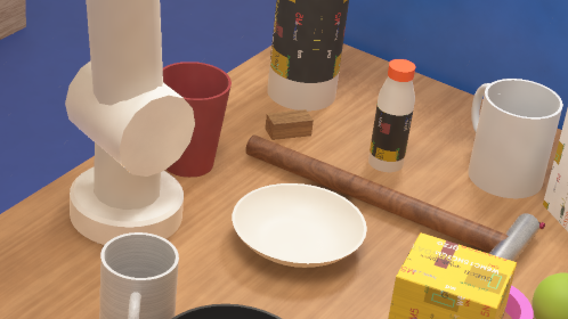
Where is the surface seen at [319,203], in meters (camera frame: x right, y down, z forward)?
(0.040, 0.048, 1.451)

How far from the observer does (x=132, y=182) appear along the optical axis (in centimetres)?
135.7

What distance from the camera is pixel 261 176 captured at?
1515 mm

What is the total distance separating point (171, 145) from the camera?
1.340m

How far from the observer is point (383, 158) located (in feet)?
5.045

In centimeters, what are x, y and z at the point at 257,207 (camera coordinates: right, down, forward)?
(-2.9, 5.3, 143.3)

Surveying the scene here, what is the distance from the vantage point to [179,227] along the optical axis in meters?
1.416

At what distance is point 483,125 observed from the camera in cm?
150.9

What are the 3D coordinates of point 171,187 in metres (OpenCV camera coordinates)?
(-0.121, 0.030, 1.417)

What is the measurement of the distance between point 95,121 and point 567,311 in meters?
0.505

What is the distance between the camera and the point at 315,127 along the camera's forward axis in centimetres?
161.6

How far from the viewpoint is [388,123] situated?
1512 millimetres

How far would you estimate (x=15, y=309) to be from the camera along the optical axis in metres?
1.278
